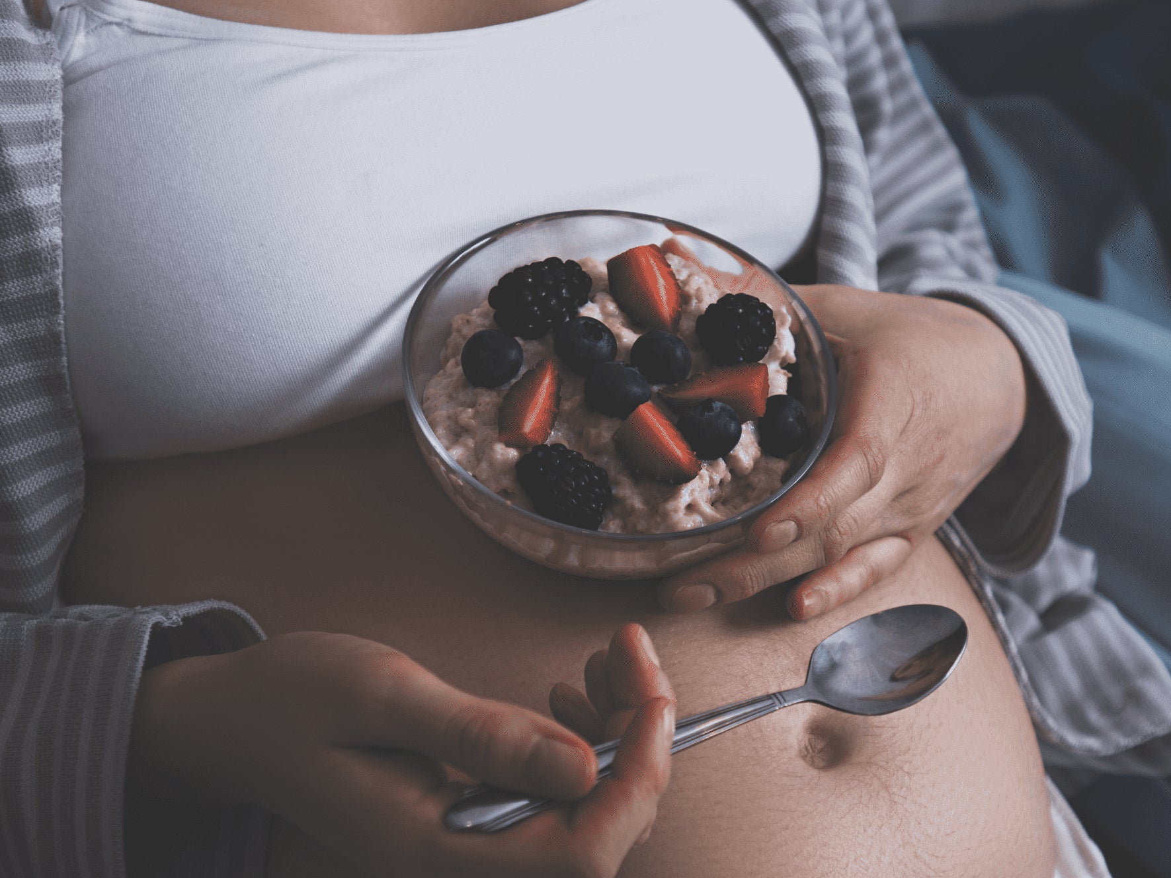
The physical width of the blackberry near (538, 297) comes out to two centimetres.
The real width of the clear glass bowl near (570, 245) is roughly thirteen centimetres.
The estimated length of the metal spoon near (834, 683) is eighteen centimetres.
